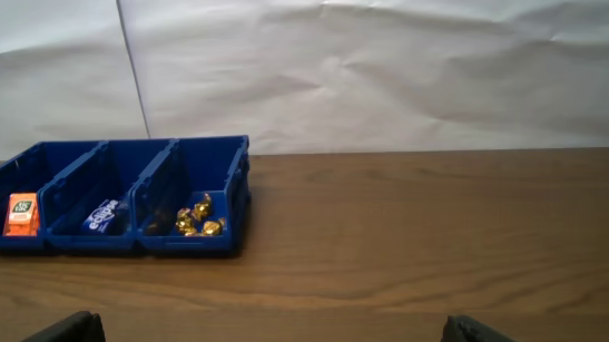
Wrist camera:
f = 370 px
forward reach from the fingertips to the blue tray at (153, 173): 29 cm.
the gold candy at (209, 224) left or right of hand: Left.
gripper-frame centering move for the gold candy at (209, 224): Left 8 cm, down 15 cm.
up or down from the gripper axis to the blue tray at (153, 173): Down.
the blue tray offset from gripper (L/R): Left 14 cm.
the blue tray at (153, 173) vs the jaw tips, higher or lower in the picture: Higher.
